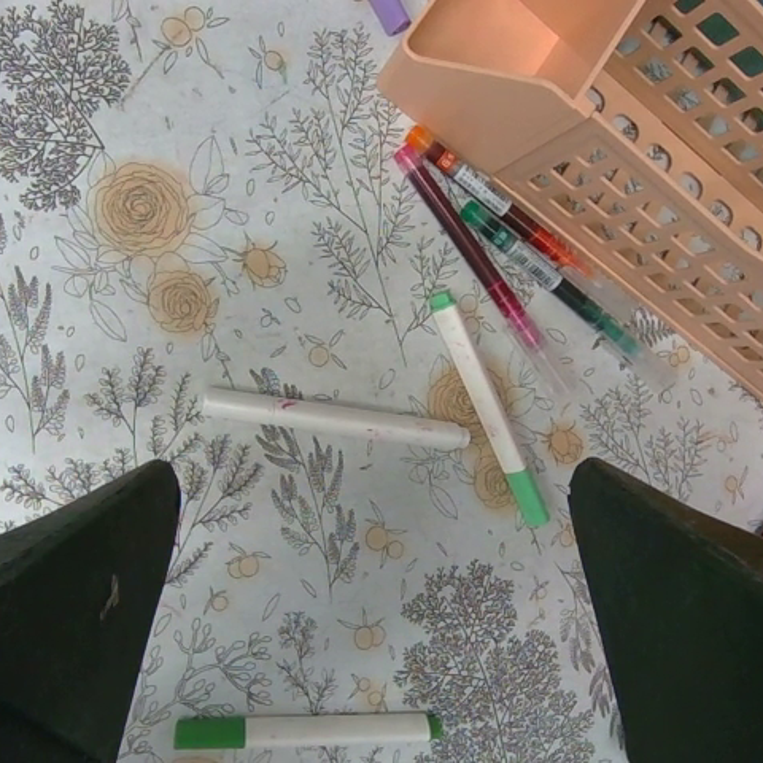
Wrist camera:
Operator: Check the distance from my fingertips to the white marker at (242, 406). Measure in inches. No need to be exact. Format: JSON
Robot: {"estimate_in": 6}
